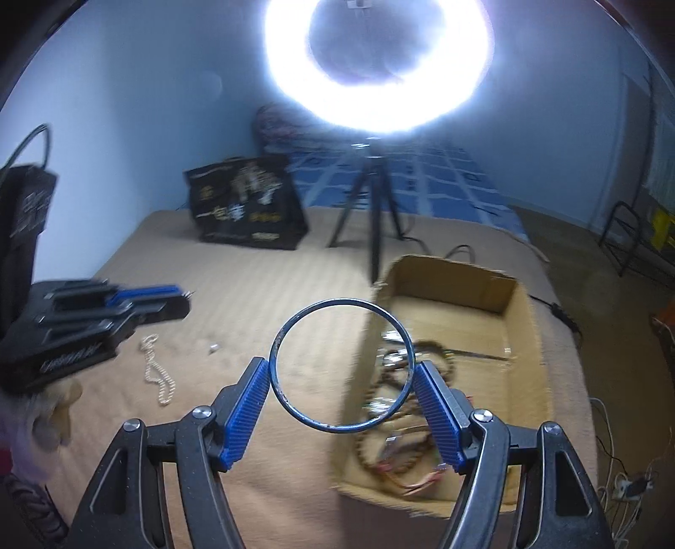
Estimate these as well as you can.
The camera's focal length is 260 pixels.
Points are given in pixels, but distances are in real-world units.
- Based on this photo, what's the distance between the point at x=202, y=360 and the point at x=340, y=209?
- 15.8 inches
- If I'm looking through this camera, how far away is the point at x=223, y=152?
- 33.4 inches
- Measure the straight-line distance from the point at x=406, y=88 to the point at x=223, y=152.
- 35.0 inches
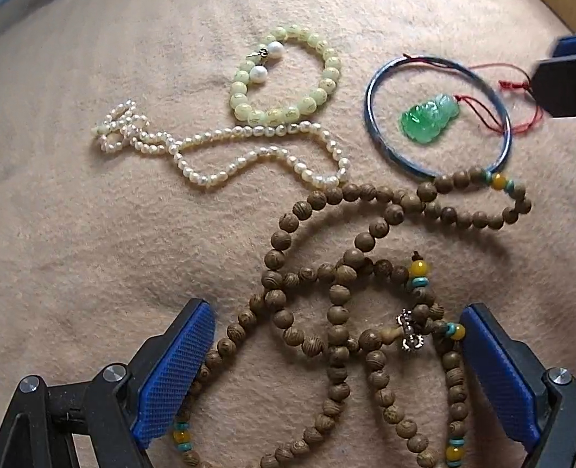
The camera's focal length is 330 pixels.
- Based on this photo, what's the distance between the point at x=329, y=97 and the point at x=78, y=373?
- 6.4 inches
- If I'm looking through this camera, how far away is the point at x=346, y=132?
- 5.2 inches
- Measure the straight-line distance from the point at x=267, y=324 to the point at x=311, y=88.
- 4.1 inches
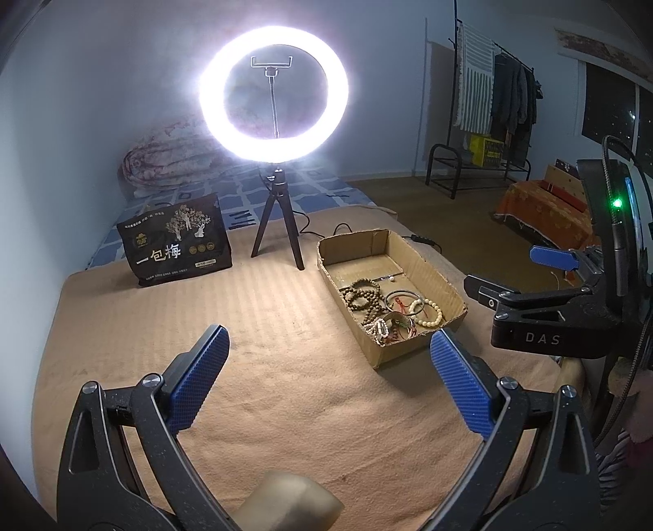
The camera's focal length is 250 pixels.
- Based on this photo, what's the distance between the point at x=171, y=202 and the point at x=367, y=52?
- 67.0 inches
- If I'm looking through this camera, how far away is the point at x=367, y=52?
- 55.5 inches
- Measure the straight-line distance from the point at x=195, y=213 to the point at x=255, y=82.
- 10.9 inches
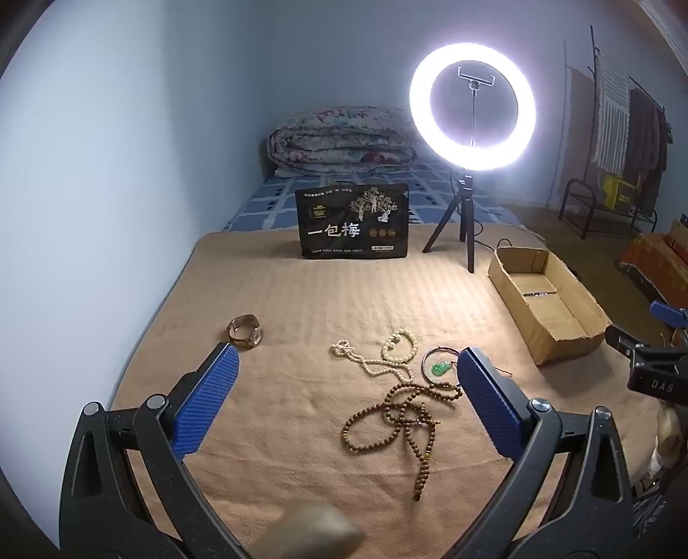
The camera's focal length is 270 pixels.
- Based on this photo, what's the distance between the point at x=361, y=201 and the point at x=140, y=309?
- 19.9 inches
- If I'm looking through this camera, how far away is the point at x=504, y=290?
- 17.1 inches
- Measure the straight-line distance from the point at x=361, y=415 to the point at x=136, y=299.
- 17.6 inches
